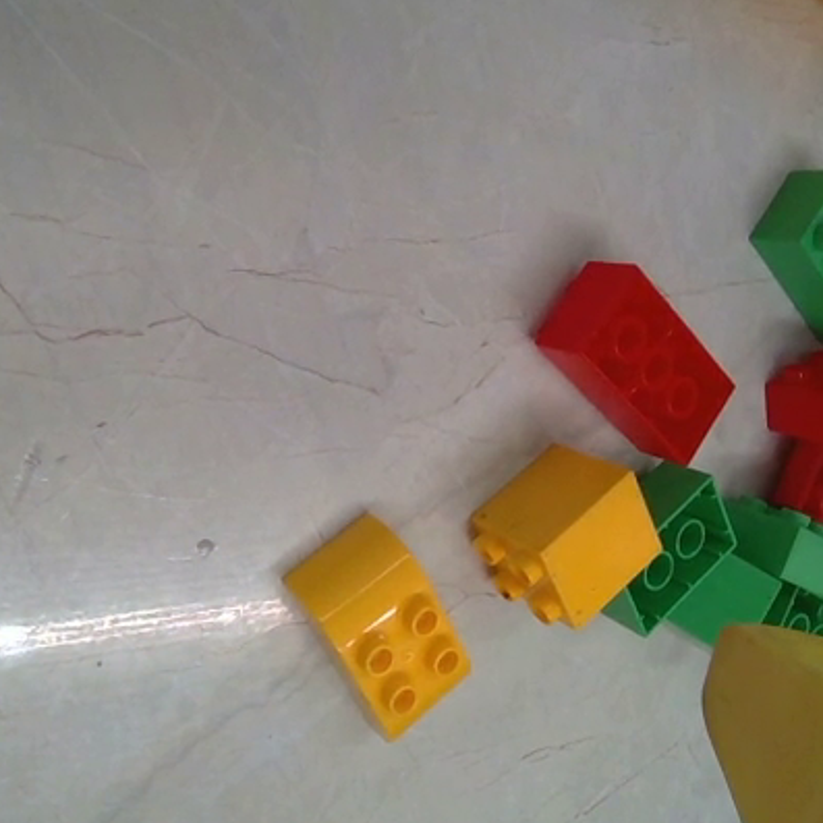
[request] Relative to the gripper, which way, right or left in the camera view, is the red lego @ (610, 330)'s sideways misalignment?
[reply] right
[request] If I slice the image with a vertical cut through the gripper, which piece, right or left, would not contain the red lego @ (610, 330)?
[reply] left
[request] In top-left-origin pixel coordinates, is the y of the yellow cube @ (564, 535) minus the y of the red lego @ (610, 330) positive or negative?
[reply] positive
